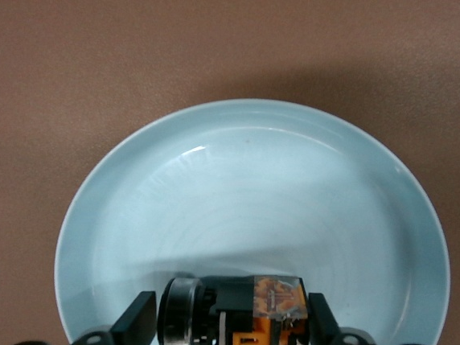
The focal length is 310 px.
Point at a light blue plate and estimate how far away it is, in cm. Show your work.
Position in the image: (249, 186)
Endpoints: (66, 216), (441, 230)
Size in pixels = sqrt((441 - 66)^2 + (230 - 216)^2) = 375 px
Real size ≈ 16.7 cm
Depth = focal length * real size / size in pixels = 310 * 16.7 / 375 = 13.8 cm
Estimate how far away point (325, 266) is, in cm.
15.9
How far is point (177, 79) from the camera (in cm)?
14.3
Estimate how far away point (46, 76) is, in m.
0.144
